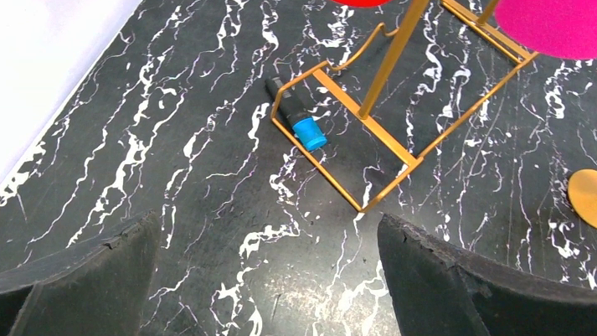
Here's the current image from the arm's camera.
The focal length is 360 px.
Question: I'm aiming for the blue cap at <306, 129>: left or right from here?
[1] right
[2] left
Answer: 1

